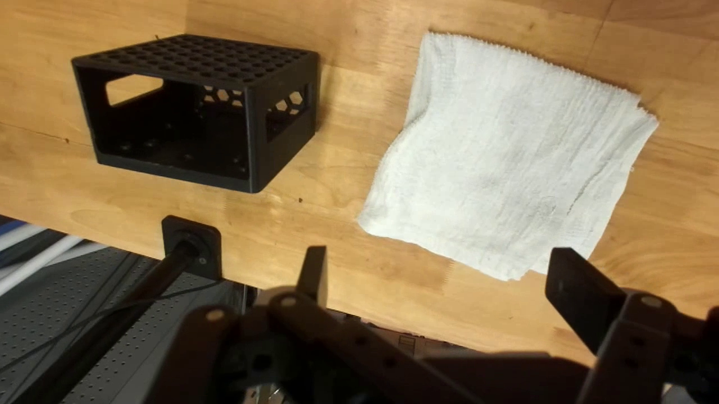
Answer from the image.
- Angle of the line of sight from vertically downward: 32 deg
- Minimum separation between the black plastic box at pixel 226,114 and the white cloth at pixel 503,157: 0.068 m
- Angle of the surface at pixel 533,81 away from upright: 86 deg
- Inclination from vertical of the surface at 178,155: 5 deg
